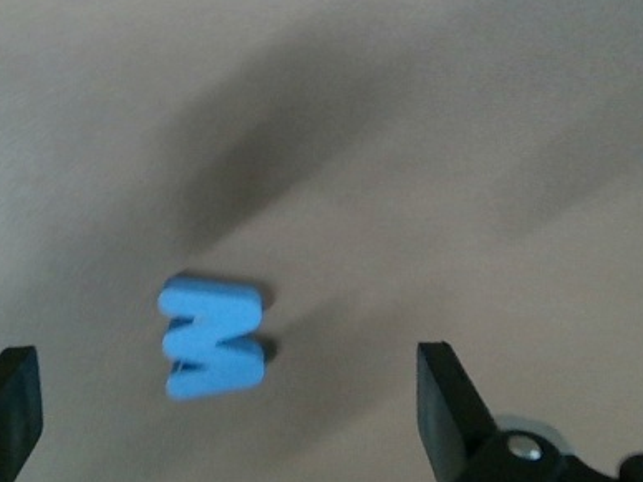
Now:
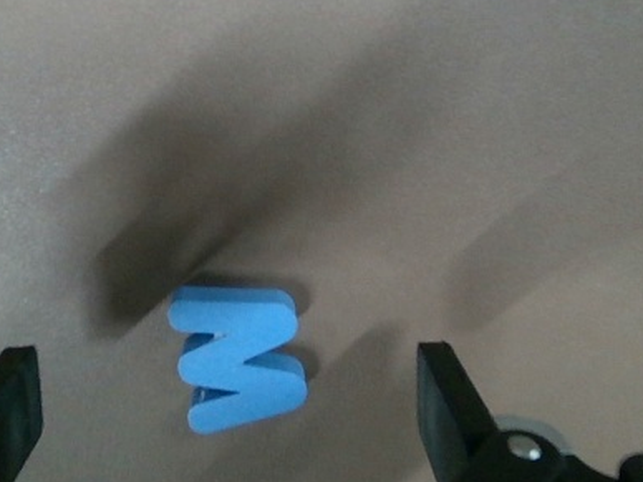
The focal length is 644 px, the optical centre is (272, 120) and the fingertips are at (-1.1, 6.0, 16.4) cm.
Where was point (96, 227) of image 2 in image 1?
[113, 219]
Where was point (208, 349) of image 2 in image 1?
[188, 331]
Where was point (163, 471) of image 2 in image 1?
[141, 428]
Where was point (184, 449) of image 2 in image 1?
[161, 411]
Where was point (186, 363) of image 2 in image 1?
[169, 341]
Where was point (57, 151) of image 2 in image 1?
[89, 149]
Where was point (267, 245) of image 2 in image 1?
[256, 238]
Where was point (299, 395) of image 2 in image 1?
[258, 373]
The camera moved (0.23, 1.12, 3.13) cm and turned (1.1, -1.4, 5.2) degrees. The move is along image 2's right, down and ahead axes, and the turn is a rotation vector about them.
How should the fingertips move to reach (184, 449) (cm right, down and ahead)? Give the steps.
In image 1: (161, 411)
Lens distortion: small
Without the rotation = (161, 411) rotated by (-1.1, 1.4, -5.2) degrees = (204, 433)
Disparity in x = 204 - 184 = 20 px
Pixels from centre = 204 - 272 = -68 px
Depth = (focal length * move right - pixels from centre * move ahead) / disparity = (644 * 0.23 - (-68) * 3.13) / 20 = (148.12 - (-212.84)) / 20 = 360.96 / 20 = 18.0 cm
Right of the camera: about -2.5 cm
Down from the camera: about 9.3 cm
Offset = (right, down, depth) - fingertips = (-2.5, 9.3, 18.0) - (-1.1, 6.0, 16.4) = (-1.4, 3.3, 1.6) cm
Would the fingertips close on that exact spot? no
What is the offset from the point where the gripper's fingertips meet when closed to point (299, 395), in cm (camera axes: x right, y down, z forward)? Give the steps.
In image 1: (258, 373)
Lens distortion: small
Without the rotation = (258, 373) rotated by (-1.1, 1.4, -5.2) degrees = (297, 387)
Disparity in y = 387 - 395 = -8 px, too small to triangulate
Estimated depth: about 16.5 cm
Right of the camera = (x - centre x) * depth / focal length = (299 - 272) * 16.5 / 644 = 0.7 cm
Down from the camera = (y - centre y) * depth / focal length = (395 - 120) * 16.5 / 644 = 7.0 cm
Offset = (right, down, depth) - fingertips = (0.7, 7.0, 16.5) - (-1.1, 6.0, 16.4) = (1.8, 1.0, 0.1) cm
Would the fingertips close on that exact spot? maybe
